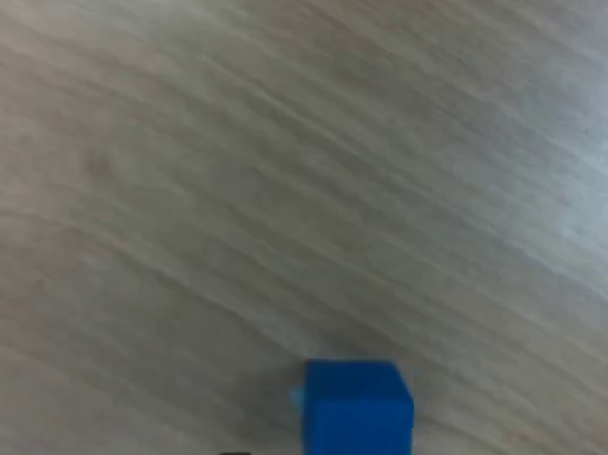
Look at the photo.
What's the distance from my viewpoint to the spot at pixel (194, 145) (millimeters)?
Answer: It's about 182 millimeters away.
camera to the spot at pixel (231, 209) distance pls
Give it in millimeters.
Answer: 185 millimeters, roughly.
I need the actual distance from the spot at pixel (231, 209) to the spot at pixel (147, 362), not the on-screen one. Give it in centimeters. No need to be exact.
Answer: Somewhere around 5 centimeters.
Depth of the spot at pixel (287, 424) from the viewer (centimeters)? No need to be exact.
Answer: Roughly 20 centimeters.
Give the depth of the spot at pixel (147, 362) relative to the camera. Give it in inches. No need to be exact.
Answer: About 7 inches.
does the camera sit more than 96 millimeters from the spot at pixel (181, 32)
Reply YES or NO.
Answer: YES.
